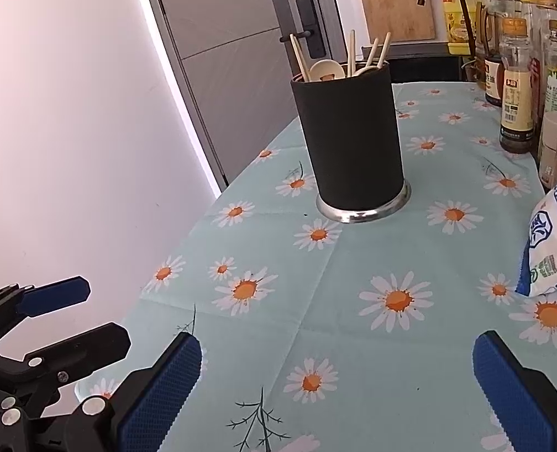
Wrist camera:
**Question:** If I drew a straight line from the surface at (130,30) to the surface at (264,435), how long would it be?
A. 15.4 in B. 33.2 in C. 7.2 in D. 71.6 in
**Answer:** D

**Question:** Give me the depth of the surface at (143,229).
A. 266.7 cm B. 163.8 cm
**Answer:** B

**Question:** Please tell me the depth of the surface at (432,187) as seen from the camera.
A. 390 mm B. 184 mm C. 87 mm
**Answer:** A

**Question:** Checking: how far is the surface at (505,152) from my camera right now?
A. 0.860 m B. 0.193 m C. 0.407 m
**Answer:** C

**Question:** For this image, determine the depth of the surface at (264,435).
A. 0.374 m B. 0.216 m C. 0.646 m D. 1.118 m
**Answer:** B

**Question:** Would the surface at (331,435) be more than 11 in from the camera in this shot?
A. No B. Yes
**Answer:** A

